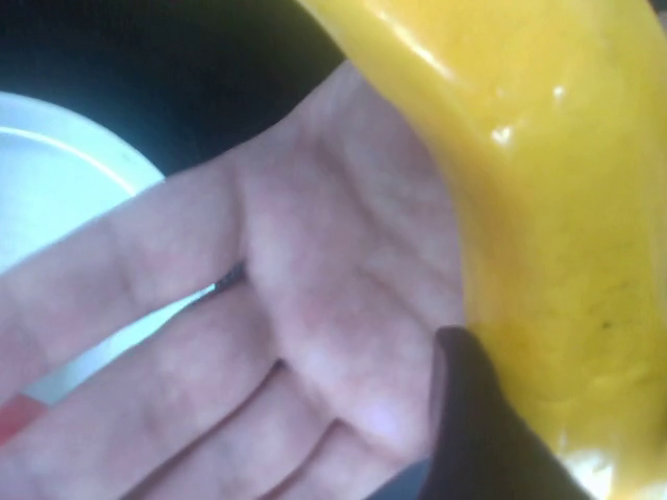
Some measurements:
the spot at column 181, row 156 distance to camera (cm):
28.8
the spot at column 63, row 47 distance to camera (cm):
26.1
the spot at column 163, row 123 distance to camera (cm):
28.3
the spot at column 66, row 186 distance to camera (cm):
26.4
the spot at column 150, row 170 distance to camera (cm):
26.7
the spot at column 64, row 159 distance to camera (cm):
26.1
direct distance the spot at column 64, row 159–the spot at column 66, row 186 (cm):
1.1
